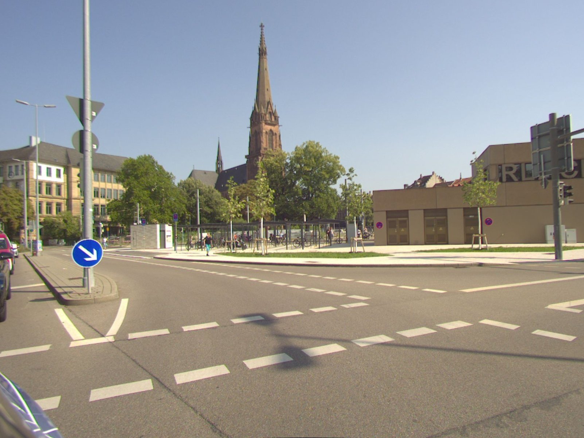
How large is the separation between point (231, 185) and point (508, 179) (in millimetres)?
21273

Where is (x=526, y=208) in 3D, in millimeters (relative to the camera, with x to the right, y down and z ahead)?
(17731, -797, 26620)

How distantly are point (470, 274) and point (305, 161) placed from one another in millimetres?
65879

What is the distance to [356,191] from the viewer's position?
972 inches

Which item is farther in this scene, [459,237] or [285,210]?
[285,210]

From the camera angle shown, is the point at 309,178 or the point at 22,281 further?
the point at 309,178

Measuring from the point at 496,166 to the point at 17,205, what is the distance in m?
86.4

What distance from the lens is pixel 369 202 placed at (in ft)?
79.9

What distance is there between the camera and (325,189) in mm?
77493

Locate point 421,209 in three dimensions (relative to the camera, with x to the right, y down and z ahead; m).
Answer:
(10.53, -0.76, 29.05)

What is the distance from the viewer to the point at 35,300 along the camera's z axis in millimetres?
8307

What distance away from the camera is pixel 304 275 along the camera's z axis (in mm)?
11542

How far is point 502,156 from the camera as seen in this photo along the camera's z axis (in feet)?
89.0

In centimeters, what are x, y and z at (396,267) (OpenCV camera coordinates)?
(404, 182, 1380)

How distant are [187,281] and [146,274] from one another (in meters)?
3.10

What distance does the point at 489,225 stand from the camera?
89.8 feet

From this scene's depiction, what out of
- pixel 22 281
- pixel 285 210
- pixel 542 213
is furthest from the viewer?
pixel 285 210

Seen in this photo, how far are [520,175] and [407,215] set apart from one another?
885cm

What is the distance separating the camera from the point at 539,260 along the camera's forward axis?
14816 millimetres

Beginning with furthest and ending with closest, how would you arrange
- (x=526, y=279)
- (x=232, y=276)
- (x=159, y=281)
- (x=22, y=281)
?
1. (x=22, y=281)
2. (x=232, y=276)
3. (x=159, y=281)
4. (x=526, y=279)

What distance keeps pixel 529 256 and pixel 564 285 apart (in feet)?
31.9

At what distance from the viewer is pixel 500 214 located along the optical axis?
88.9 feet

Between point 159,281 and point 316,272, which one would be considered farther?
point 316,272
